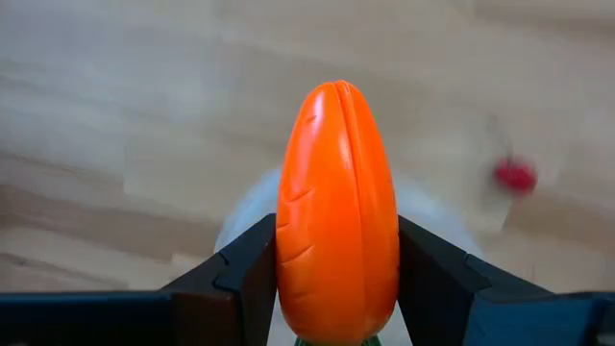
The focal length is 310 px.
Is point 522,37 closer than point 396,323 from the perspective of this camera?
Yes

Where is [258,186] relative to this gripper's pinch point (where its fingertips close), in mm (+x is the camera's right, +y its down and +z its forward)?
(-49, -11, 125)

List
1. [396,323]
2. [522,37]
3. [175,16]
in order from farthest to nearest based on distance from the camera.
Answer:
[396,323], [175,16], [522,37]

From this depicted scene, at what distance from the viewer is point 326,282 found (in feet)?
0.26

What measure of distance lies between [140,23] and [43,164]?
148mm

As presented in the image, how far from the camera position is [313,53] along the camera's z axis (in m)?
0.20

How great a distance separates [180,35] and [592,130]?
0.914ft

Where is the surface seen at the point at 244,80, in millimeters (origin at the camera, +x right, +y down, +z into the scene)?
(-45, -67, 215)

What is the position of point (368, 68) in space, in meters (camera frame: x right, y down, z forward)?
(0.038, -0.070, 0.203)

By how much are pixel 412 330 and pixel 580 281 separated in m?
0.22

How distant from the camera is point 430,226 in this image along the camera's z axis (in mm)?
225

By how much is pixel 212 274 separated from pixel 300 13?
0.18 meters

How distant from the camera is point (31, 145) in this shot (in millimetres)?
253

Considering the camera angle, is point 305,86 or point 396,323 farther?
point 396,323

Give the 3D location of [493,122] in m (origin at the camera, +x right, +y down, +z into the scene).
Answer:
(0.120, -0.035, 0.202)

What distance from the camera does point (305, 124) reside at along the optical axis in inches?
3.44

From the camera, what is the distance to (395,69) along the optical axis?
0.660 ft

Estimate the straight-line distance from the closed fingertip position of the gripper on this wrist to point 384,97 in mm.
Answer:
127

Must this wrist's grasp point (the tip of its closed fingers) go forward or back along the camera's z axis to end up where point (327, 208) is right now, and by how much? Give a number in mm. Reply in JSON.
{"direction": "back", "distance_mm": 30}

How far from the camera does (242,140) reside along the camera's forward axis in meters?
0.23

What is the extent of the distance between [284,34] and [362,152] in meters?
0.15

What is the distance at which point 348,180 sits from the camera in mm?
79

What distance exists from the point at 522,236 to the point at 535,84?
105 mm

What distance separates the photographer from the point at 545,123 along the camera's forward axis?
19.8 cm

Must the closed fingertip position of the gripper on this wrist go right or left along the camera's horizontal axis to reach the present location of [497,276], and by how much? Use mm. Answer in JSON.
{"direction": "right", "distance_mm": 29}

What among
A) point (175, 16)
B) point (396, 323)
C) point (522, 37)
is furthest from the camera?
point (396, 323)

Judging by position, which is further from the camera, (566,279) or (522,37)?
(566,279)
